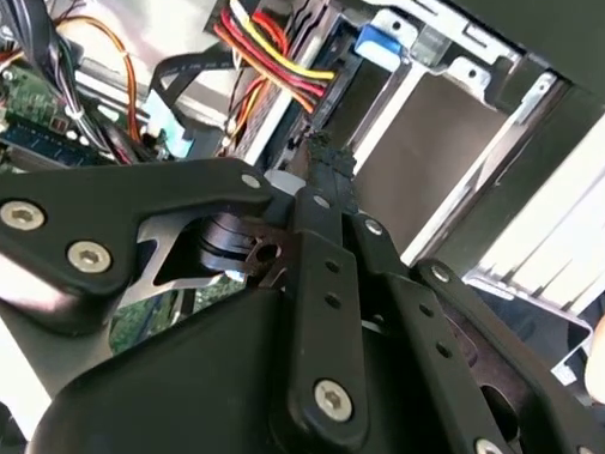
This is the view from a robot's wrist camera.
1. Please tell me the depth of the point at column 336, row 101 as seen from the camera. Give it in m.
The camera sees the point at column 336, row 101 at a depth of 0.178 m.
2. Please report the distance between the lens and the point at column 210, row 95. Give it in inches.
The camera sees the point at column 210, row 95 at a depth of 13.0 in.
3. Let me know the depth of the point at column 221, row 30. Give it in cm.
The distance between the lens and the point at column 221, row 30 is 18.4 cm.
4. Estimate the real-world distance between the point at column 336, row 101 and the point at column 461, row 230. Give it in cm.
The distance separating the point at column 336, row 101 and the point at column 461, row 230 is roughly 7.5 cm.
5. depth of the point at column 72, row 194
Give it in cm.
From the viewpoint of this photo, the point at column 72, row 194 is 8.0 cm away.
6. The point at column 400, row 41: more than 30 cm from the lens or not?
nope
